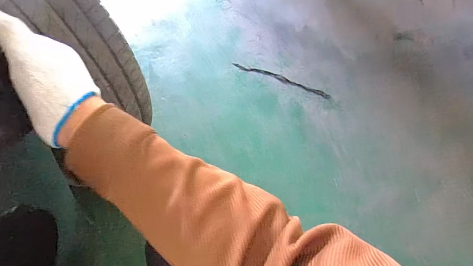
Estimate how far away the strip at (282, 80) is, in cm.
109.5
